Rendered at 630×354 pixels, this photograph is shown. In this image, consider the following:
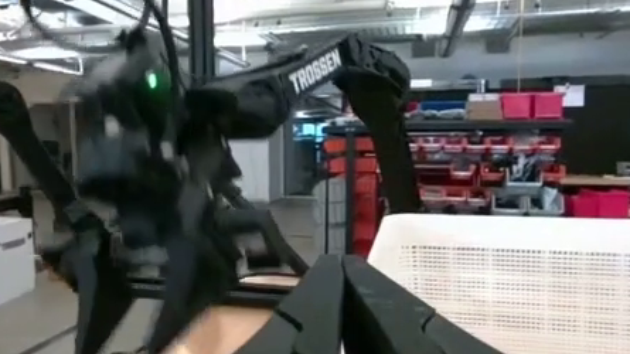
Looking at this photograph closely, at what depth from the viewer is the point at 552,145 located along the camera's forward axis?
2.064 meters

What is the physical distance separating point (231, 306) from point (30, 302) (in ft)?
10.312

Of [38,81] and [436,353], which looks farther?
[38,81]

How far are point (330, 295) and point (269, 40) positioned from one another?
4.838 m

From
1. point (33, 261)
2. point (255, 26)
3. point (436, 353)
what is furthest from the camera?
point (255, 26)

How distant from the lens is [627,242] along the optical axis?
14.21 inches

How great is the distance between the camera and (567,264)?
1.211 ft

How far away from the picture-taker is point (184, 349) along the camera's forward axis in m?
0.612

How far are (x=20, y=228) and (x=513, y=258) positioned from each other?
369.2 cm

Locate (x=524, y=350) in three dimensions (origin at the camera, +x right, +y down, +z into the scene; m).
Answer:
(0.170, 0.141, 0.374)

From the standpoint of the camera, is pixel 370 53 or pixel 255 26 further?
pixel 255 26

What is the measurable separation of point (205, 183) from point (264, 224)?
0.085m

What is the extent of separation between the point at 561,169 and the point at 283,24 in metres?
3.232

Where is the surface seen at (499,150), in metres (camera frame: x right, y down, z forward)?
(0.839, -0.118, 2.148)

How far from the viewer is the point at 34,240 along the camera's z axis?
3.379 m

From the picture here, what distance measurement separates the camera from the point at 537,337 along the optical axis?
37.3 cm

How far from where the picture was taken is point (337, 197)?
273.7cm

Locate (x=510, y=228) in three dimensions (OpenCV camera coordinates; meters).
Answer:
(0.157, 0.042, 0.377)

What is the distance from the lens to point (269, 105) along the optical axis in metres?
0.424

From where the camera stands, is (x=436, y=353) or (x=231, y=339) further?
(x=231, y=339)

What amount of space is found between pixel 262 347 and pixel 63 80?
18.113 ft

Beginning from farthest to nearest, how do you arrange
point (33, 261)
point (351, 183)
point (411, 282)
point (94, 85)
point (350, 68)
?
1. point (33, 261)
2. point (351, 183)
3. point (350, 68)
4. point (411, 282)
5. point (94, 85)

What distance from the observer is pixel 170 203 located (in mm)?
314
